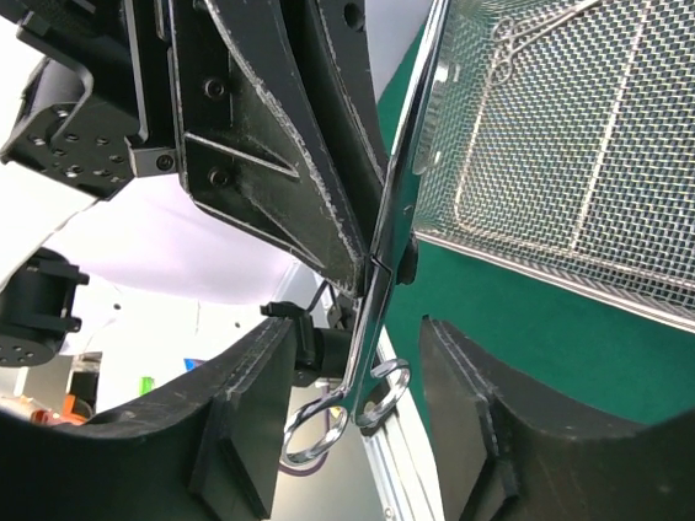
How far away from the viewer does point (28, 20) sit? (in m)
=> Somewhere near 0.204 m.
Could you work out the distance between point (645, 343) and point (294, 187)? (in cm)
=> About 28.7 cm, straight-line.
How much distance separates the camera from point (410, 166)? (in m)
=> 0.112 m from the camera.
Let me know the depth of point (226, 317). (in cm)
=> It's roughly 91.3 cm from the lens.
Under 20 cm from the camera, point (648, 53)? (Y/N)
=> N.
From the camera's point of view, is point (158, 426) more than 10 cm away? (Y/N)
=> N.
